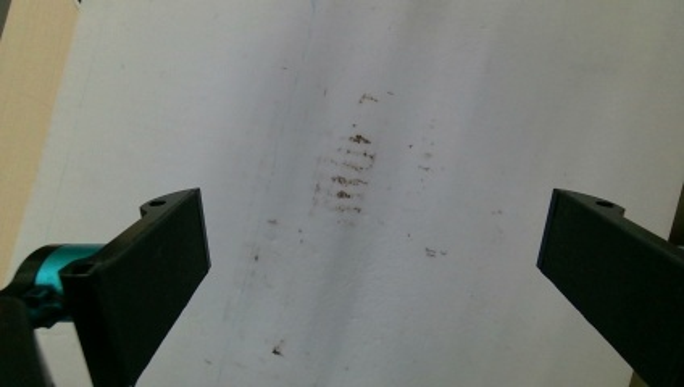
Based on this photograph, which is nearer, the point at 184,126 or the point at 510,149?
the point at 510,149

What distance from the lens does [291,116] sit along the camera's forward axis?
28.2 cm

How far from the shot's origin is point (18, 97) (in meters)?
0.324

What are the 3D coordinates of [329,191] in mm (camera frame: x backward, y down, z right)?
(-277, -2, -10)

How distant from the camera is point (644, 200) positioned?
257mm

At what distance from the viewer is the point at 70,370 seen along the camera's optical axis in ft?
0.962

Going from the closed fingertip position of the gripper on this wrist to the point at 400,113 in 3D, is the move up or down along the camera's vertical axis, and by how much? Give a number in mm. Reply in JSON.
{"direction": "up", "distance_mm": 70}

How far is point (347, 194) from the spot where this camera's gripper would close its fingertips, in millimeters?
163

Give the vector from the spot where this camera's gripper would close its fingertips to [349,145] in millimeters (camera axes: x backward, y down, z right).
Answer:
(-163, -45, -4)

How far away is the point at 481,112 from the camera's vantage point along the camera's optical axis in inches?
10.58

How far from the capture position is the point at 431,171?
271 mm

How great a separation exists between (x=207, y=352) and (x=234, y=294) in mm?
53

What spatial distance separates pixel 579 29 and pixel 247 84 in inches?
10.29

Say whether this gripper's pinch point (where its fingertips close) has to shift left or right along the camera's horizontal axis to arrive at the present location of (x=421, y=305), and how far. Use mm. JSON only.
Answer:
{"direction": "right", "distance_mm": 52}

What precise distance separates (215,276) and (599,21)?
0.357 m

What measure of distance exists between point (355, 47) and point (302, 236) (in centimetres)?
15.6

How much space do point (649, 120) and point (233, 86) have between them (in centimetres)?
32.1

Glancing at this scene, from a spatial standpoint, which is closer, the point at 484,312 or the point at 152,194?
the point at 484,312

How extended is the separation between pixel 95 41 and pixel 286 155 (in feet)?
0.643

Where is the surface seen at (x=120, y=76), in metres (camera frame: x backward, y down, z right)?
(-0.296, -0.100, -0.189)

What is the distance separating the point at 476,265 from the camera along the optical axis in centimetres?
26.6

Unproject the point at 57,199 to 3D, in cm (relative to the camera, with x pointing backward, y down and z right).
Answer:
(-29.8, 0.5, -24.5)

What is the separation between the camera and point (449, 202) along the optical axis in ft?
0.883

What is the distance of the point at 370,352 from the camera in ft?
0.891

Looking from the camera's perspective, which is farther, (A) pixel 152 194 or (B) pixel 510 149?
(A) pixel 152 194
